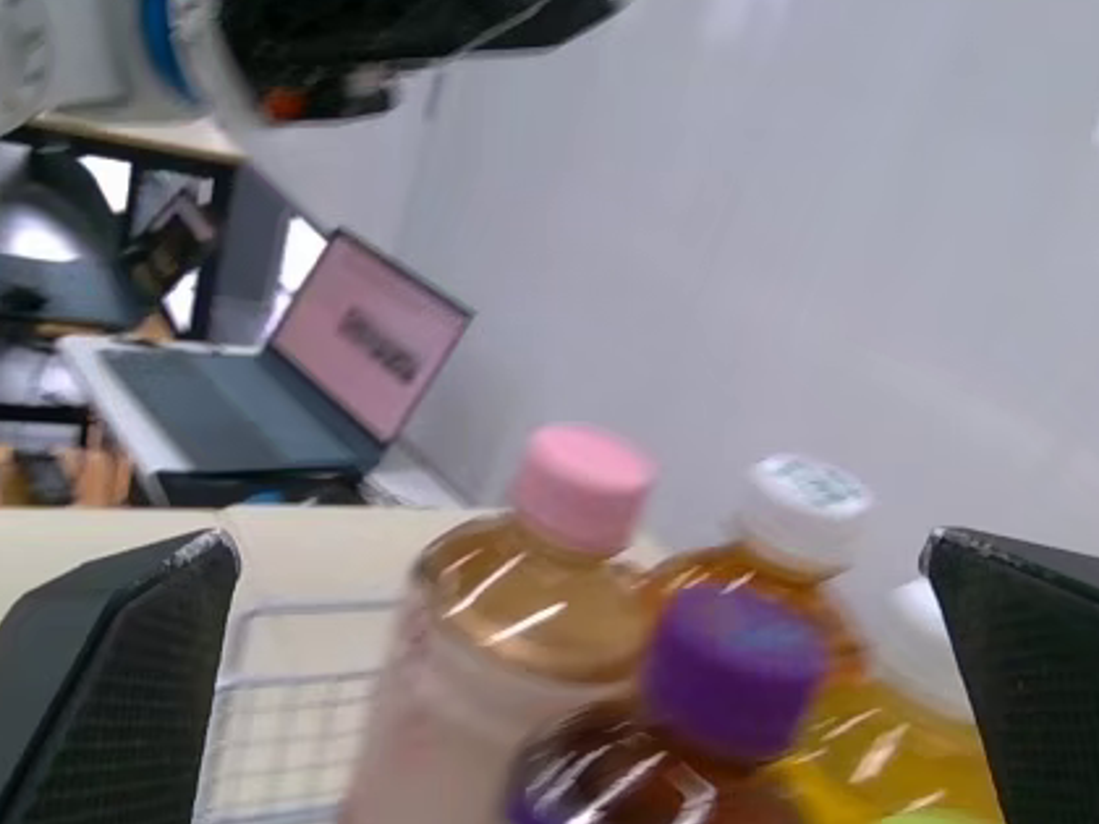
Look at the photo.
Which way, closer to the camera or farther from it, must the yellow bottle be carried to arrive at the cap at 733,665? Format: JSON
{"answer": "closer"}
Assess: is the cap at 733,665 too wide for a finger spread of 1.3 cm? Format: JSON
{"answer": true}
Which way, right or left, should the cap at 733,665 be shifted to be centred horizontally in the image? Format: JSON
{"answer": "left"}
